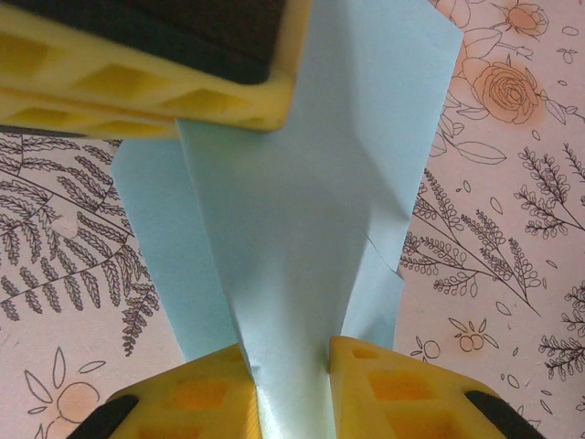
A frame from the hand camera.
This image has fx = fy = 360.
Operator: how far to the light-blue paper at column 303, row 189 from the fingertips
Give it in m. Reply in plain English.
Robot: Straight-line range from the fingertips to the light-blue paper at column 303, row 189: 0.045 m.
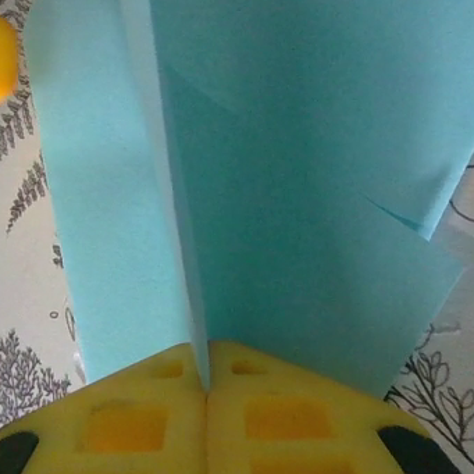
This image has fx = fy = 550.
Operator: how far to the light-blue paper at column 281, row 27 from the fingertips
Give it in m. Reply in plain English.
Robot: Straight-line range from the fingertips to the light-blue paper at column 281, row 27: 0.059 m.
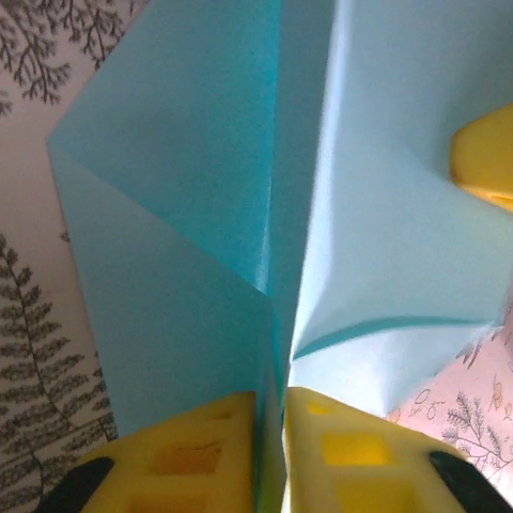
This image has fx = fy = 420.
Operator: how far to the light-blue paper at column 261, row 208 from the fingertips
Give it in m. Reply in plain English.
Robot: Straight-line range from the fingertips to the light-blue paper at column 261, row 208: 0.049 m.
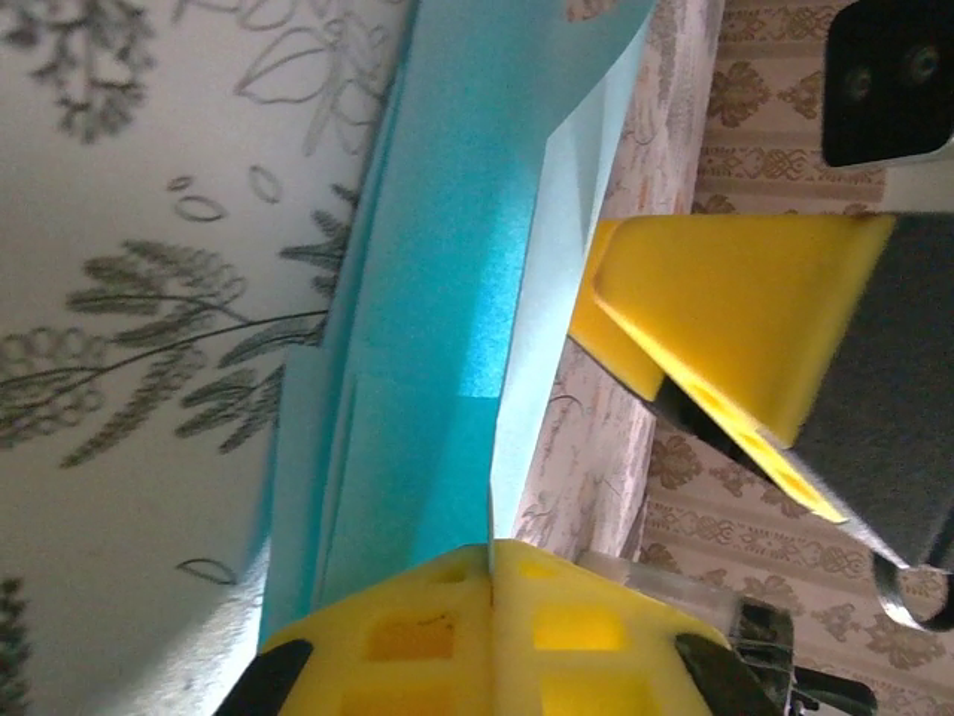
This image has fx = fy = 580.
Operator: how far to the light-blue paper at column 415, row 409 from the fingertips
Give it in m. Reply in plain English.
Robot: Straight-line range from the fingertips to the light-blue paper at column 415, row 409: 0.031 m.
